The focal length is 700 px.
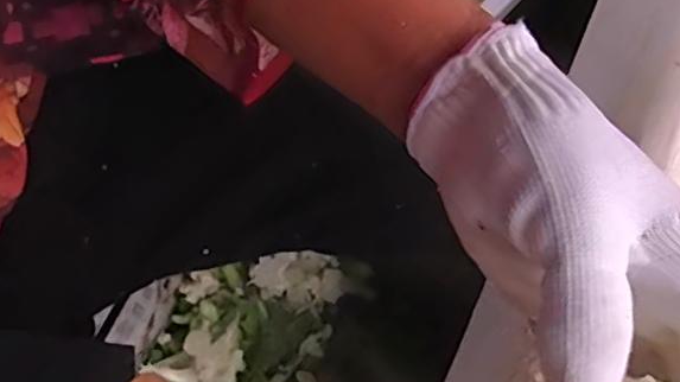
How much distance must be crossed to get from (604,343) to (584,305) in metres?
0.013

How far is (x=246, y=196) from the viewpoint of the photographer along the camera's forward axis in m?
0.408

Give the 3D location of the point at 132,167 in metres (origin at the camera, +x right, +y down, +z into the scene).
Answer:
(-0.112, -0.012, 0.389)

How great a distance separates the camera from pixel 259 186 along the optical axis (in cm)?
40.8

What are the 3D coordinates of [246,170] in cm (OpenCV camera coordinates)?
(-5.2, -1.1, 40.1)

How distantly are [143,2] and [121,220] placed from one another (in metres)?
0.116

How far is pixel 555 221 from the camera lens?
0.203m

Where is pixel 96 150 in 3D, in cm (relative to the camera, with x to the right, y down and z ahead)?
(-12.9, -2.2, 38.4)

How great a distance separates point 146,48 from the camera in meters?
0.376

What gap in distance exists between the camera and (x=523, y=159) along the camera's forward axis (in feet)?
0.703

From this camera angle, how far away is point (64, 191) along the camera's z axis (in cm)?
38.4

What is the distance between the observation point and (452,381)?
0.460m

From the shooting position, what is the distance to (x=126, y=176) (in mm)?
389

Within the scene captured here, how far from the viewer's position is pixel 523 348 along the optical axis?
17.17 inches
